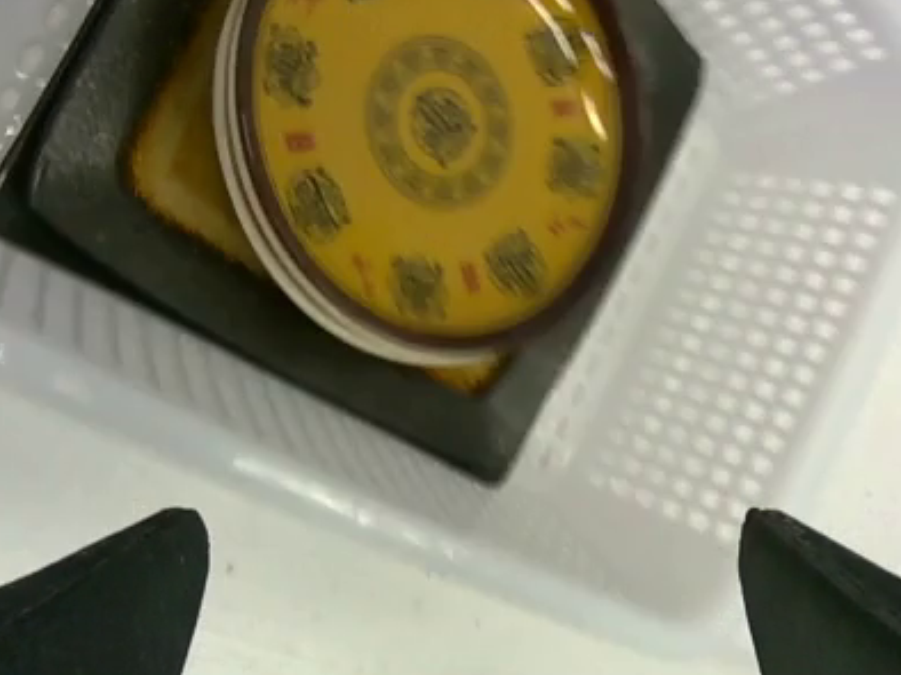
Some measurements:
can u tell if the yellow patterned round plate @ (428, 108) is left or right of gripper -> In this image, the yellow patterned round plate @ (428, 108) sits on the gripper's left.
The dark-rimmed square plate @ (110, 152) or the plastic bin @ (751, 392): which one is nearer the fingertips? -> Measured against the dark-rimmed square plate @ (110, 152) and the plastic bin @ (751, 392), the gripper tips sit closer to the dark-rimmed square plate.
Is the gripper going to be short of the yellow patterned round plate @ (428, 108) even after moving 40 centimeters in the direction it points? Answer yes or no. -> no
